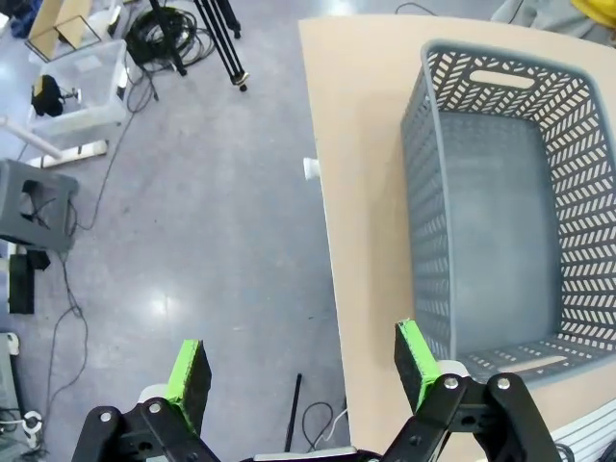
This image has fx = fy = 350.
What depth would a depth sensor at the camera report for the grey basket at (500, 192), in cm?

36.6

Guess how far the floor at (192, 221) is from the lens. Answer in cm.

126.5

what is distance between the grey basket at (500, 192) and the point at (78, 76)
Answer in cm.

185.4

